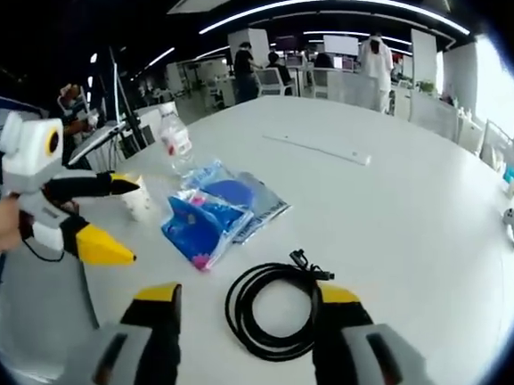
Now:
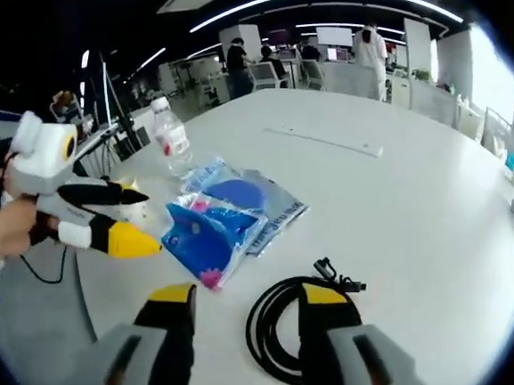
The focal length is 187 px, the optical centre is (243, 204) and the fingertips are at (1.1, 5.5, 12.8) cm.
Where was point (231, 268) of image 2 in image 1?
[218, 253]
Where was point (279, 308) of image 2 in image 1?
[256, 290]
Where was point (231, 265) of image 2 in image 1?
[218, 250]
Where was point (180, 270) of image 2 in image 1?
[175, 254]
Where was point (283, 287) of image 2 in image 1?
[261, 271]
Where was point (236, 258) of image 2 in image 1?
[223, 245]
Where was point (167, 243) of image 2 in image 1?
[166, 232]
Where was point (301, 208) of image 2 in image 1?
[284, 207]
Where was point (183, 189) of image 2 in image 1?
[183, 186]
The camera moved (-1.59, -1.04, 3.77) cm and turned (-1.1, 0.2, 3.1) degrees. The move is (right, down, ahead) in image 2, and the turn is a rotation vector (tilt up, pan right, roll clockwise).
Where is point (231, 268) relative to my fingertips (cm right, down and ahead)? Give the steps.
Match in image 1: (218, 253)
Lens distortion: small
Corrected for the turn = (218, 253) rotated by (1.1, -0.2, -3.1) degrees = (220, 250)
Parallax in y = 250 - 268 = -18 px
Pixels from centre = 250 - 204 = 46 px
Depth = (focal length * move down - pixels from centre * move ahead) / parallax = (187 * (-1.04) - 46 * 3.77) / (-18) = (-194.48 - 173.42) / (-18) = -367.9 / (-18) = 20.4 cm
Right of the camera ≈ -1.4 cm
Down from the camera ≈ 7.2 cm
Offset = (right, down, depth) - fingertips = (-1.4, 7.2, 20.4) - (1.1, 5.5, 12.8) = (-2.5, 1.7, 7.6) cm
Between the fingers? no
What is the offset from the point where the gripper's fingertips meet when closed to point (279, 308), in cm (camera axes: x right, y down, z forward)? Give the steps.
Match in image 1: (256, 290)
Lens distortion: too large to triangulate
Estimated depth ≈ 15.9 cm
Right of the camera ≈ 3.4 cm
Down from the camera ≈ 10.1 cm
Offset = (right, down, depth) - fingertips = (3.4, 10.1, 15.9) - (1.1, 5.5, 12.8) = (2.3, 4.6, 3.1) cm
Between the fingers? no
